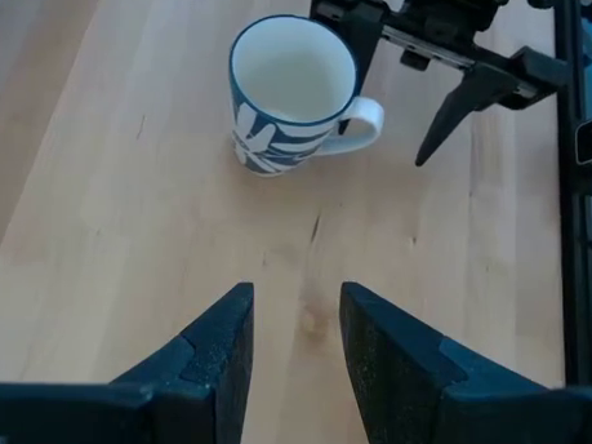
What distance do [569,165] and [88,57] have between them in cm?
47.4

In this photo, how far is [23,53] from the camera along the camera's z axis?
0.346 meters

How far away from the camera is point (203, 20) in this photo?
39.8 centimetres

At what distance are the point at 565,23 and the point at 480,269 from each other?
0.321 meters

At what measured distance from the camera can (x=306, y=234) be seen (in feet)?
1.172

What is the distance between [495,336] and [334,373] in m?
0.148

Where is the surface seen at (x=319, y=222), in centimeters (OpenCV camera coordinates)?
(1.9, 0.1, 36.3)

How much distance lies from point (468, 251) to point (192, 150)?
261mm

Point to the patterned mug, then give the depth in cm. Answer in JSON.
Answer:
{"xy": [290, 78], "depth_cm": 29.8}

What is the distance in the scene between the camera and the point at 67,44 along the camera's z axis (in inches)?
14.11

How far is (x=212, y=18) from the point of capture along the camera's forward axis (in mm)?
401

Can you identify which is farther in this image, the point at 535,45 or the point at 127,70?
the point at 535,45

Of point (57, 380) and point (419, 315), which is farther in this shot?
point (419, 315)

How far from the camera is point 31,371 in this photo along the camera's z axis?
27.8 centimetres

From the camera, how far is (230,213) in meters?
0.347

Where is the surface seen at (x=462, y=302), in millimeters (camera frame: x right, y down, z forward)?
(142, 70, 372)

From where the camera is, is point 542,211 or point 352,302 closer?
point 352,302

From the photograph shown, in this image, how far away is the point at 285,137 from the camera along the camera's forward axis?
0.898ft
